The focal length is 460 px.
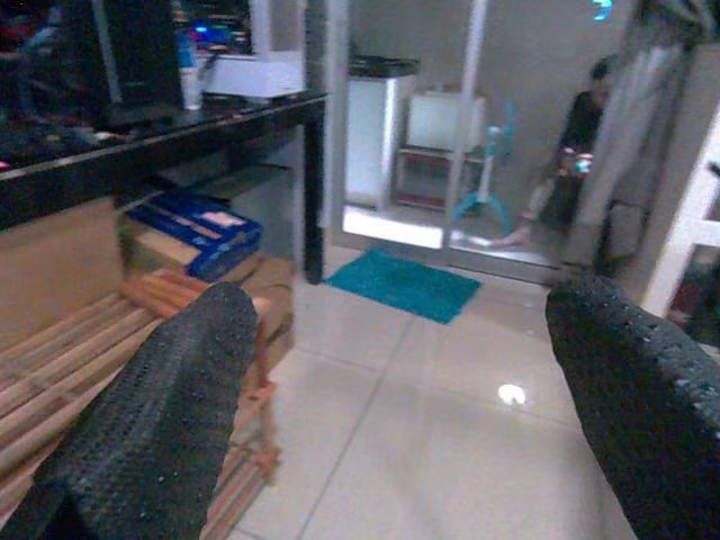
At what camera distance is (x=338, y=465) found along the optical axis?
3.229 feet

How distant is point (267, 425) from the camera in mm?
846

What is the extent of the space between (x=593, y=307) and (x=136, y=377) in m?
0.078

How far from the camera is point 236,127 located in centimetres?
92.1

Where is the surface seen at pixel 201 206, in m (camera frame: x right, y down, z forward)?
(-0.351, -0.145, 0.985)

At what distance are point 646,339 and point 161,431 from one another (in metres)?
0.072

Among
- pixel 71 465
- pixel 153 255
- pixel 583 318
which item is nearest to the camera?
pixel 71 465

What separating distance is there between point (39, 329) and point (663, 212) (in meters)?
1.325

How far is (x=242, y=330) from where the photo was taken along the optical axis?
92 millimetres

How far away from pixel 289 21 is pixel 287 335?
2.520 ft

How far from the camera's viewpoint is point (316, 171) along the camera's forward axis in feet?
4.386

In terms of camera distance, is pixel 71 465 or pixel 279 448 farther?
pixel 279 448

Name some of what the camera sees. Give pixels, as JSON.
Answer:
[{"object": "person", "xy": [575, 142]}]

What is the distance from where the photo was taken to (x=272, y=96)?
1060 millimetres

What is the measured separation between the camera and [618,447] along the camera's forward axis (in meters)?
0.073

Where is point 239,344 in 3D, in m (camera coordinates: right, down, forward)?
(-0.025, 0.014, 0.090)

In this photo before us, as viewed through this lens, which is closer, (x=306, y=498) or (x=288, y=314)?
(x=306, y=498)

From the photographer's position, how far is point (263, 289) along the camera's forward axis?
103.8 cm
